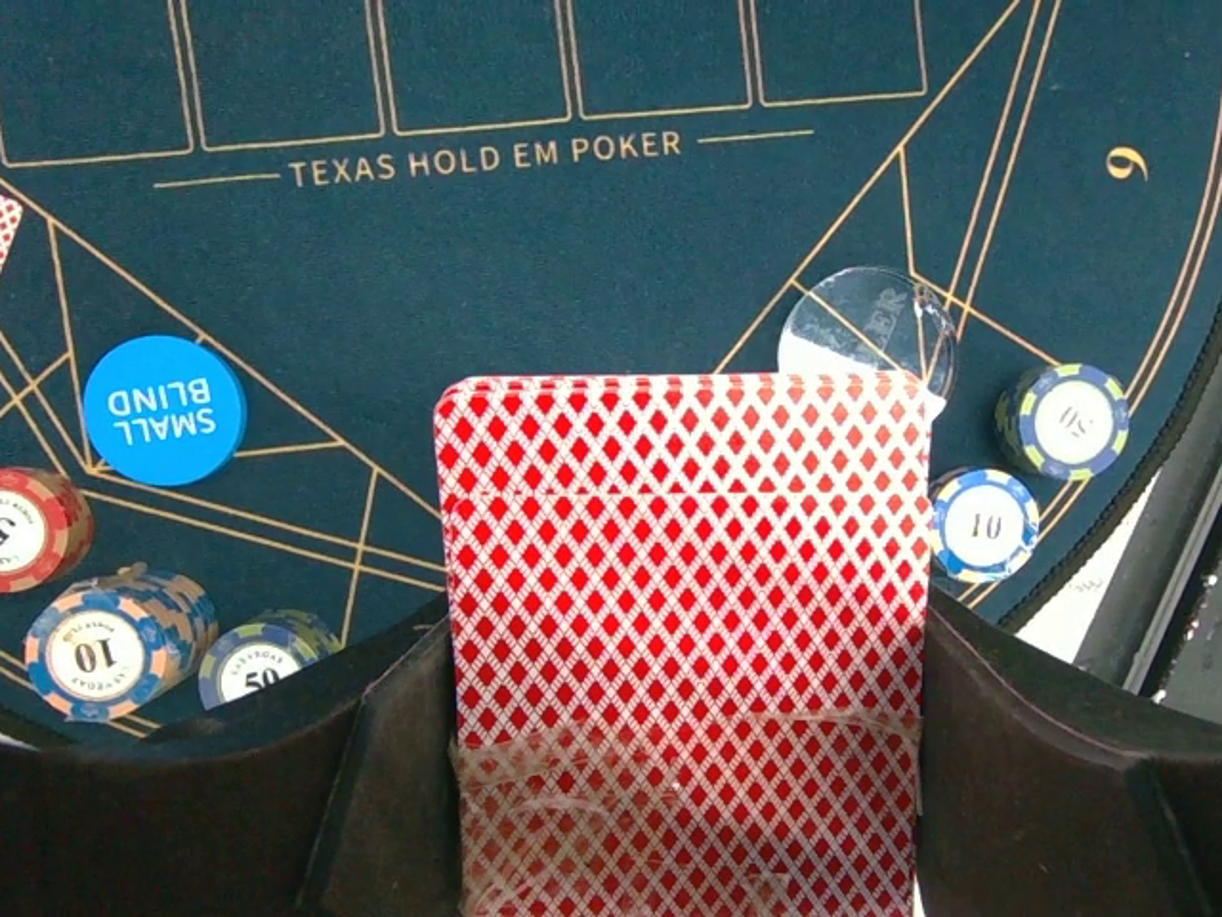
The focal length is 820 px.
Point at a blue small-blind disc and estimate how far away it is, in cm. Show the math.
Pixel: (167, 411)
Edges: (84, 411), (245, 411)
Apparent size = 245 - 84 = 161 px
Physical size ≈ 5.2 cm
Distance from the camera = focal length · physical size / apparent size = 820 · 5.2 / 161 = 26.5 cm
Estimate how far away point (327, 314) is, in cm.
27.9
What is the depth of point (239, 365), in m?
0.277
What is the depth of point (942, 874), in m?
0.106
